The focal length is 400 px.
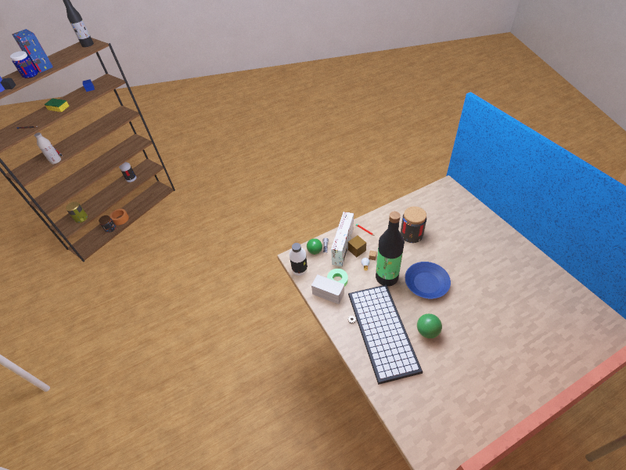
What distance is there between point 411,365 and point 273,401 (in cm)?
91.9

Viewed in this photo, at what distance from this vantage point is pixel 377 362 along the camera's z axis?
3.746ft

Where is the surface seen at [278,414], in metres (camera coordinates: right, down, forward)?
(-0.151, 0.798, 1.786)

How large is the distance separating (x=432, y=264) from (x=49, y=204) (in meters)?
2.02

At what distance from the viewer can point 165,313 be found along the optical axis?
216.3 cm

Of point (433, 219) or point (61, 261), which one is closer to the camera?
point (433, 219)

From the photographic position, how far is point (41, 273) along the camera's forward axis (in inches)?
94.44

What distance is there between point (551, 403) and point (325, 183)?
2.16 metres

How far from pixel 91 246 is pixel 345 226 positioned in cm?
186.6

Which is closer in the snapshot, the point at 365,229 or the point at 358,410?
the point at 365,229

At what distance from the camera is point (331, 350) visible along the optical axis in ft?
6.45

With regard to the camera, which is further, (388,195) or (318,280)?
(388,195)

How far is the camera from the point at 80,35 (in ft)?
6.52

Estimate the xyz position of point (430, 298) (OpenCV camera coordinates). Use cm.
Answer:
(36.9, 19.7, 125.8)

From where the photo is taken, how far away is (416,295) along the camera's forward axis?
4.244ft

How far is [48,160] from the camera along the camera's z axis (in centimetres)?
210.0

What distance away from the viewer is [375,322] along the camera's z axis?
4.012 feet
